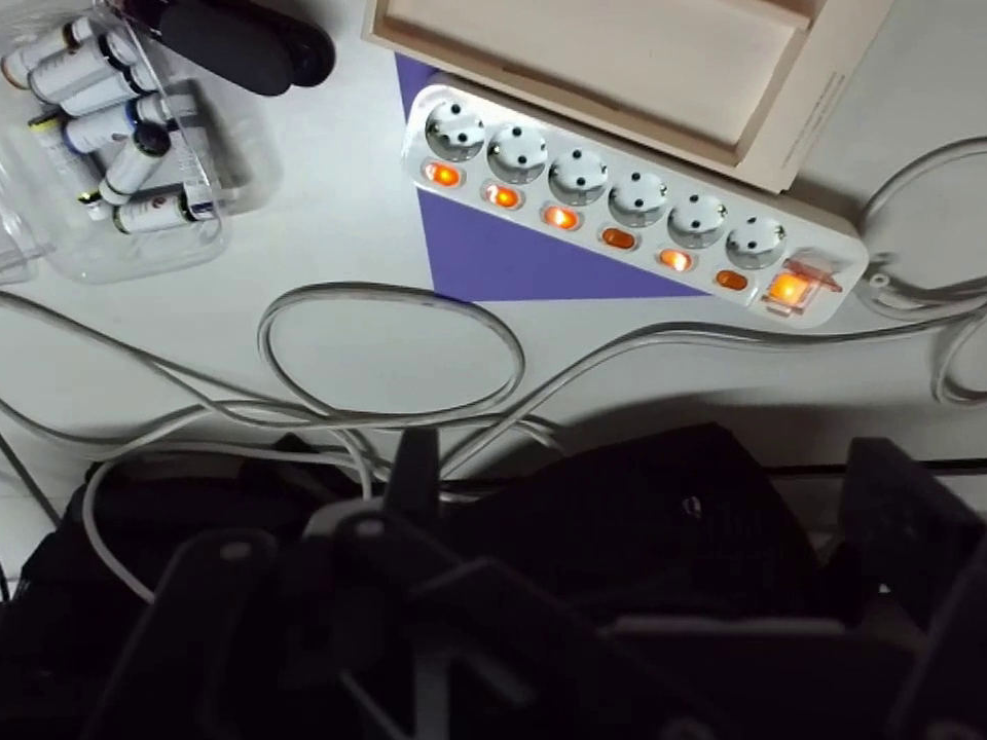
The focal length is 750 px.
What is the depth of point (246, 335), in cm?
64.5
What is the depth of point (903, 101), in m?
0.47
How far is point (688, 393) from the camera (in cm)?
62.4
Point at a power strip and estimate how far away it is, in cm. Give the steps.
Pixel: (502, 157)
Edge pixels: (408, 119), (853, 287)
Span in pixels = √((853 - 408)² + (287 - 119)²) = 476 px
Actual span ≈ 31.3 cm
Depth = focal length × actual span / span in pixels = 750 × 31.3 / 476 = 49.3 cm
